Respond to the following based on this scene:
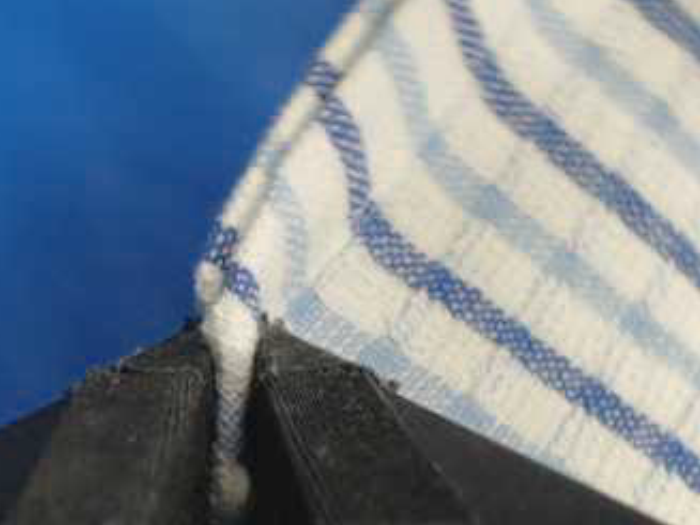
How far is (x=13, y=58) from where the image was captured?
22.7 centimetres

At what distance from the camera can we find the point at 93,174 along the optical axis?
0.219 metres

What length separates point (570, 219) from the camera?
20.6 cm

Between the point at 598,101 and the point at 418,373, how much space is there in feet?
0.174

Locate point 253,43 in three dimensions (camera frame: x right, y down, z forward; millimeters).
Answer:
(-16, -37, 232)

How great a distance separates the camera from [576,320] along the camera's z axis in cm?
20.2

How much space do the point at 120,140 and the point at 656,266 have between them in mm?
86

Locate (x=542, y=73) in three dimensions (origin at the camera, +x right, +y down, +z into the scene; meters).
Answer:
(0.029, -0.029, 0.213)

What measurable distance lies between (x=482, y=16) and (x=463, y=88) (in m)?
0.011

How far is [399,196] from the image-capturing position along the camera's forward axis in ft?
0.658

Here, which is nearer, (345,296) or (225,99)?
(345,296)

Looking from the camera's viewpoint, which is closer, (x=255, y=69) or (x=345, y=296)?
(x=345, y=296)

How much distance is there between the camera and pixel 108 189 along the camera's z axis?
21.8cm

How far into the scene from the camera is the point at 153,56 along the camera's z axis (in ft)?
0.754

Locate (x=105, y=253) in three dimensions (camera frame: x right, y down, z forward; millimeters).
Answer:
(-38, -1, 212)

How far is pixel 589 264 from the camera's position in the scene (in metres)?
0.204

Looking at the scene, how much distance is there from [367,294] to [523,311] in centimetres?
2.3

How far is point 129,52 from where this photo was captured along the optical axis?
0.230 metres

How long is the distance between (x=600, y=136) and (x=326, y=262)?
4.8cm
